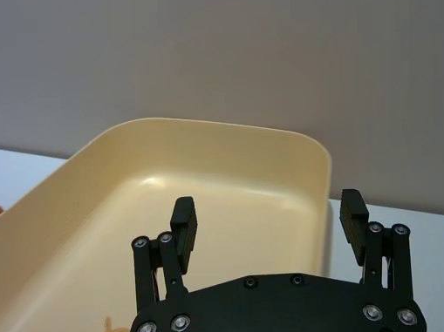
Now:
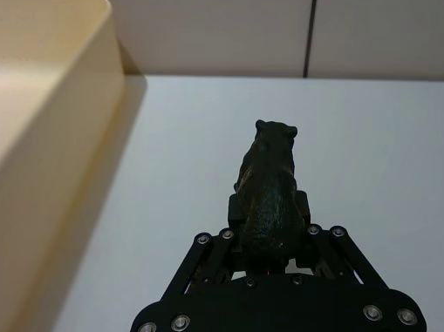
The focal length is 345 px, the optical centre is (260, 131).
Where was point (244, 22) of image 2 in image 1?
[426, 167]
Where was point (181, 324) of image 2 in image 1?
on the gripper
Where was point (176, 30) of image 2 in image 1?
[360, 168]
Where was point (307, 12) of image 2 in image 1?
out of view
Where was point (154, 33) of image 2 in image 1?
[340, 168]
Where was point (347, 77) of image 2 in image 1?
out of view
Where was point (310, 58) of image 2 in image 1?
out of view
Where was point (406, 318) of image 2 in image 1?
on the gripper
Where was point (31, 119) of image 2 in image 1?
hidden
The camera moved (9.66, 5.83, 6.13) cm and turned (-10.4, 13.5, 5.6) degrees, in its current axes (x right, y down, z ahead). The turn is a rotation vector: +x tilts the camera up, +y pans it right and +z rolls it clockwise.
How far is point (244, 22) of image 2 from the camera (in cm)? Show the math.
Match in image 1: (426, 167)
Lens distortion: small
Corrected for the turn = (426, 167) rotated by (10.4, -13.5, -5.6) degrees = (334, 92)
Disparity in x = 334 - 244 = 90 px
Pixels from centre = 334 - 260 = 74 px
Depth = (focal length × move right - pixels from centre × move ahead) / disparity = (345 × 9.66 - 74 × 6.13) / 90 = (3332.7 - 453.62) / 90 = 2879.08 / 90 = 32.0 cm
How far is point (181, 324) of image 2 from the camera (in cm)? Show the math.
Match in image 1: it moves with the camera, so can't triangulate
Depth ≈ 10.3 cm
